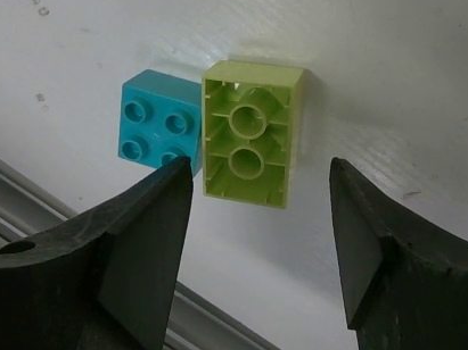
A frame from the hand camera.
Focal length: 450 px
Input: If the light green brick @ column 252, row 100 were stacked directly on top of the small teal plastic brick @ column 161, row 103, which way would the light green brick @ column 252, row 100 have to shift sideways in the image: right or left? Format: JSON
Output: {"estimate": "left"}
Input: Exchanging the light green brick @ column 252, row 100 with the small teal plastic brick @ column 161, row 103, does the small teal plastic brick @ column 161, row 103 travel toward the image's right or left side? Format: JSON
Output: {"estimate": "right"}
